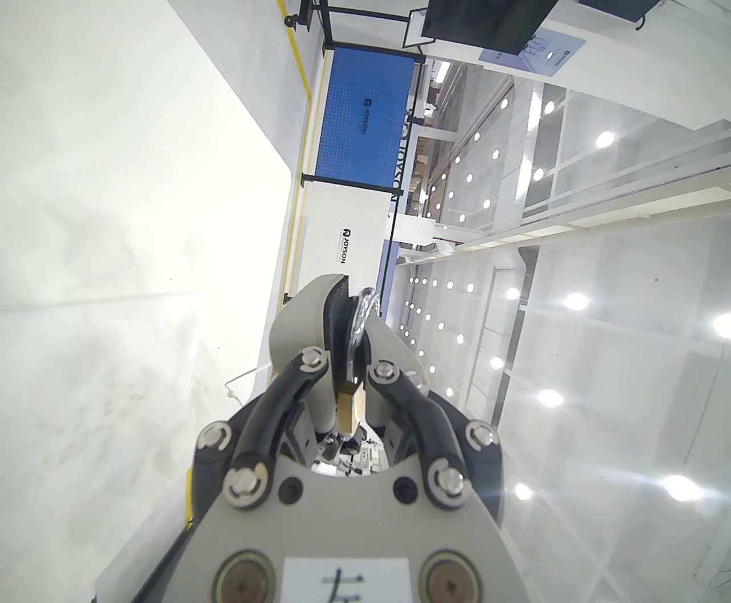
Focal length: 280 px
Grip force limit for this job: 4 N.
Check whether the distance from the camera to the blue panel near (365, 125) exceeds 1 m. yep
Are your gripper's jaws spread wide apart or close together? My gripper's jaws are close together.
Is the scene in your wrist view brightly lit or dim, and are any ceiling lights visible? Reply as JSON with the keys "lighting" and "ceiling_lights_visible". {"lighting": "bright", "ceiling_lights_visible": true}
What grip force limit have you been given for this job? The grip force limit is 4 N.
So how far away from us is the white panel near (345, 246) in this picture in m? Somewhere near 3.23 m.
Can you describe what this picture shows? A grey and black robot gripper points into a bright, white indoor hall, seen sideways, with blue and white Joyson-branded panels and many round ceiling lights.
